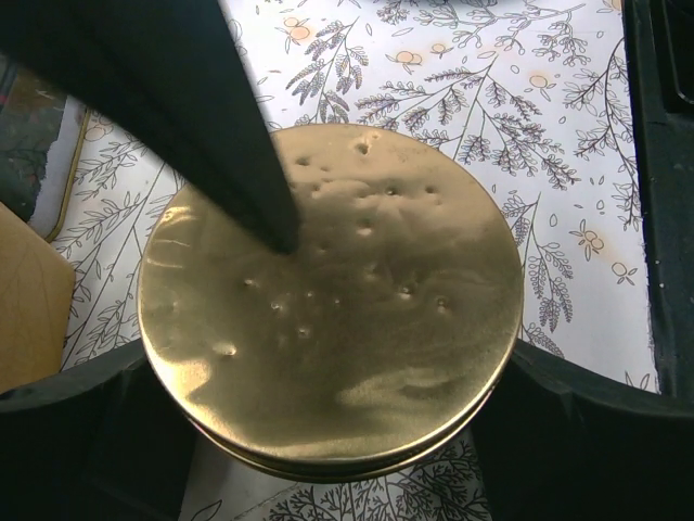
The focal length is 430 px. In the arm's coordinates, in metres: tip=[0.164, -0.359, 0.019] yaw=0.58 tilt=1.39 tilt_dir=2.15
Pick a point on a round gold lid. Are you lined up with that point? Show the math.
Round gold lid: pixel (343, 352)
Going straight down, the gripper lands at: (334, 315)
Gap right in the image ≈ 0.001 m
Gap up in the image ≈ -0.033 m
Image right, in the arm's axes = (cos(yaw), sin(yaw)) = (cos(0.58), sin(0.58)) = (0.836, 0.548)
Image up, in the arm's axes = (-sin(yaw), cos(yaw)) = (-0.548, 0.836)
Move = gap right × image right + gap up × image up = 0.001 × (0.836, 0.548) + (-0.033) × (-0.548, 0.836) = (0.019, -0.027) m
New position = tip + move = (0.164, -0.359) + (0.019, -0.027) = (0.183, -0.386) m
Distance to move = √(0.019² + (-0.027)²) = 0.033 m
Lined up (within 0.02 m)? 0.033 ≥ 0.02, so no
